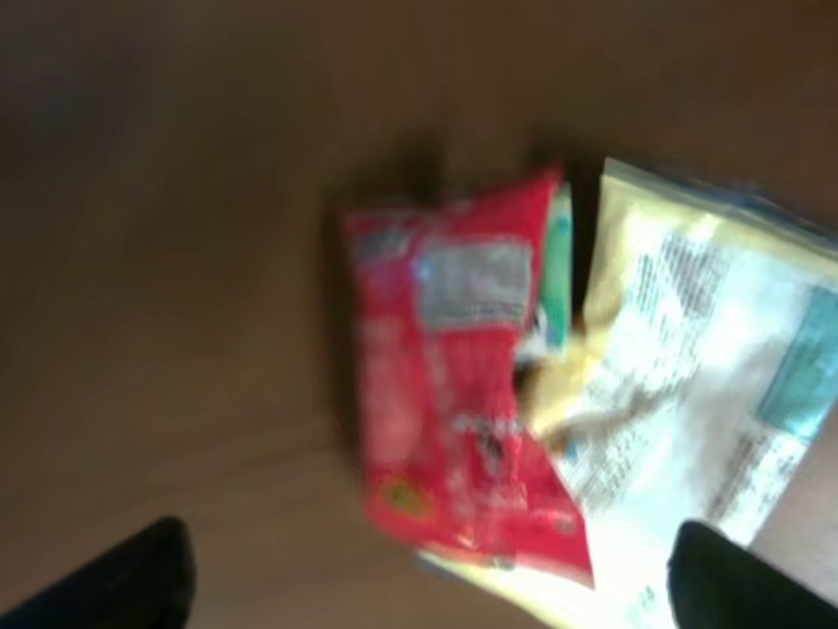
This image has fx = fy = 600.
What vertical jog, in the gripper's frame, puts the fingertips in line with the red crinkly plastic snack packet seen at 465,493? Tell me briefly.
It's 77 mm down in the gripper's frame.
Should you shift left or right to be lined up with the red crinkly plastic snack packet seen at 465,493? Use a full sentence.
To bring the tool in line with the red crinkly plastic snack packet seen at 465,493, nudge it right.
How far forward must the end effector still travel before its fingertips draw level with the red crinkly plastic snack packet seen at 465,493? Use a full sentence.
Ignoring sideways offset, the red crinkly plastic snack packet seen at 465,493 is ahead of the fingertips along the gripper's pointing direction by 107 mm.
